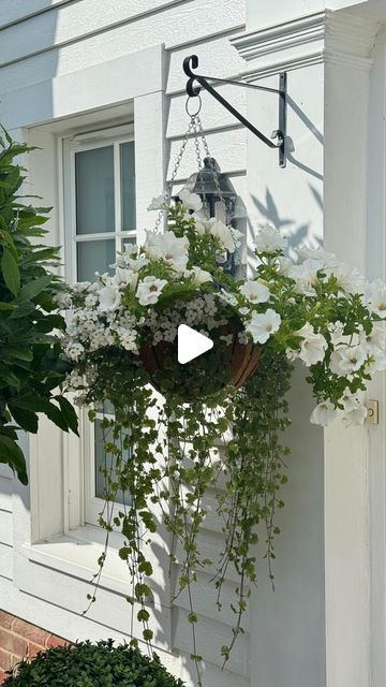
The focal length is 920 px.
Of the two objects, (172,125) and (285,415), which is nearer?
(285,415)

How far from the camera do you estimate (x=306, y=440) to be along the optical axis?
2.51 metres

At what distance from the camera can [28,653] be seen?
3836 mm

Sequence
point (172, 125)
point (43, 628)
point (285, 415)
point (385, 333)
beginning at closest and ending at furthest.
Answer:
point (385, 333), point (285, 415), point (172, 125), point (43, 628)

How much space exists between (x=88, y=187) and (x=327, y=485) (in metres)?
1.78

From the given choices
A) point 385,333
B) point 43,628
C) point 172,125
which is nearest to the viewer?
point 385,333

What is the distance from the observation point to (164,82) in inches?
122

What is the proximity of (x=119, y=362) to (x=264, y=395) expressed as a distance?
0.39 meters

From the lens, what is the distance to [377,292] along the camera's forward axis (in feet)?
7.07

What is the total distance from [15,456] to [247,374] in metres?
0.66

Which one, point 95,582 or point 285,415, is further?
point 95,582

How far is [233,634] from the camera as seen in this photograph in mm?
2902

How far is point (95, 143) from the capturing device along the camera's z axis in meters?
3.66

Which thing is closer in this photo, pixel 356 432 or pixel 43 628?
pixel 356 432

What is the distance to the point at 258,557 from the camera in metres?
2.67

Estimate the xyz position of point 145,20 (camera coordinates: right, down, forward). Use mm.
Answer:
(-165, -1117, 3203)

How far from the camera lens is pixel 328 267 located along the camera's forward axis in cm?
218

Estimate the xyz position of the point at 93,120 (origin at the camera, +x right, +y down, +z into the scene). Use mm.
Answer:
(-382, -858, 3561)

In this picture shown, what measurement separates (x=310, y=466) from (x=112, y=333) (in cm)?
67

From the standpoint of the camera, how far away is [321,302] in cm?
213

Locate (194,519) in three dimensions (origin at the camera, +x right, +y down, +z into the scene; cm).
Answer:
(0, 47, 249)

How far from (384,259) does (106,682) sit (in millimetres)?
1398

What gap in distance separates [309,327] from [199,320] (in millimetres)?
287
